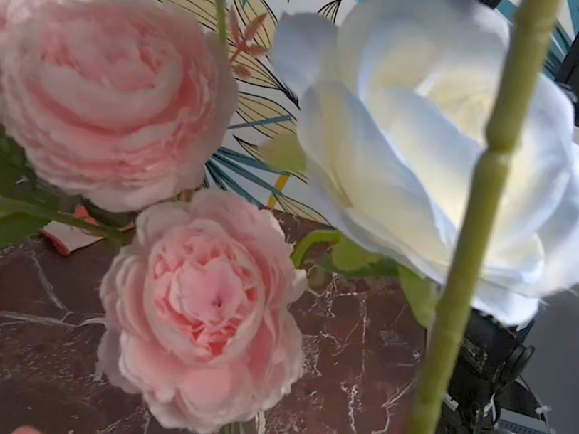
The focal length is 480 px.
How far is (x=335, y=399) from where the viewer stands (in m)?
0.574

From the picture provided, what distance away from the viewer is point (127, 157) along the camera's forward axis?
0.153m

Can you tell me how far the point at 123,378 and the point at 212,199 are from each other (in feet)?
0.208

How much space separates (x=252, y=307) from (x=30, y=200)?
14.8cm

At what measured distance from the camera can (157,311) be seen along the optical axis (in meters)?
0.166

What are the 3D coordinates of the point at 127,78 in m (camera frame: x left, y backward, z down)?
(0.050, -0.153, -0.041)

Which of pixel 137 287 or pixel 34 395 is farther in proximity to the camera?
pixel 34 395

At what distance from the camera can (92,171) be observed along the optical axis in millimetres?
153

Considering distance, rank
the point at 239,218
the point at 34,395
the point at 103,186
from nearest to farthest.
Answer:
1. the point at 103,186
2. the point at 239,218
3. the point at 34,395

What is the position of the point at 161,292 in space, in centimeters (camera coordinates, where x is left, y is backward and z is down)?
(4.1, -16.7, 2.3)

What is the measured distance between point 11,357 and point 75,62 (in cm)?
50.9

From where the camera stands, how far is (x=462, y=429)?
1.791 feet

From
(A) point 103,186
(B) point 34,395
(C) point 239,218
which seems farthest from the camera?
(B) point 34,395

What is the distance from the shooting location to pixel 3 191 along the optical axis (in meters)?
0.242

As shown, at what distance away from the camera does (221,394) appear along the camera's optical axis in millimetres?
169

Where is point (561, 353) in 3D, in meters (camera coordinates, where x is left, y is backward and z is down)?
(-0.395, -0.667, 0.184)

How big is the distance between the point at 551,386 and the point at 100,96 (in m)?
0.667

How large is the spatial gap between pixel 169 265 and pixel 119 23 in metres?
0.076

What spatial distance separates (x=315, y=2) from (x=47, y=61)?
24.43 inches

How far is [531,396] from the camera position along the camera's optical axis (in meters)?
0.599

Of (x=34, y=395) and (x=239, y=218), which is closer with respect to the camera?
(x=239, y=218)

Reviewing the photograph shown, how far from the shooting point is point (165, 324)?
0.545 ft
